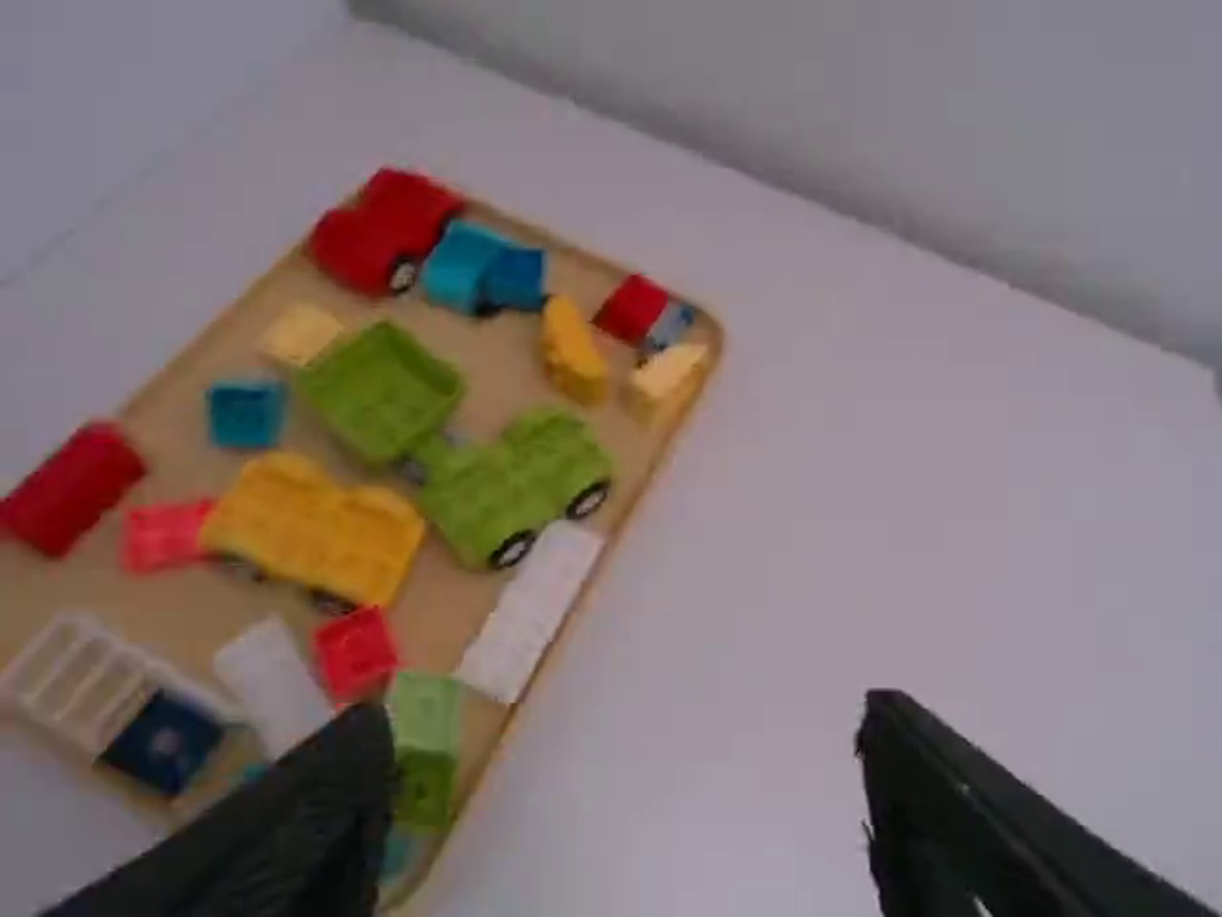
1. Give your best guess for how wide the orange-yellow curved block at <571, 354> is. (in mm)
31 mm
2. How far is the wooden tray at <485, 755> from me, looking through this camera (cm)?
33.4 cm
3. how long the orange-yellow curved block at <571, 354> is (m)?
0.066 m
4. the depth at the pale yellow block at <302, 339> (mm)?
416 mm
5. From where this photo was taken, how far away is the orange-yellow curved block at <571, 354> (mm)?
417 mm
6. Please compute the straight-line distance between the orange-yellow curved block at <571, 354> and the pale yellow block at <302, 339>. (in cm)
15.1 cm
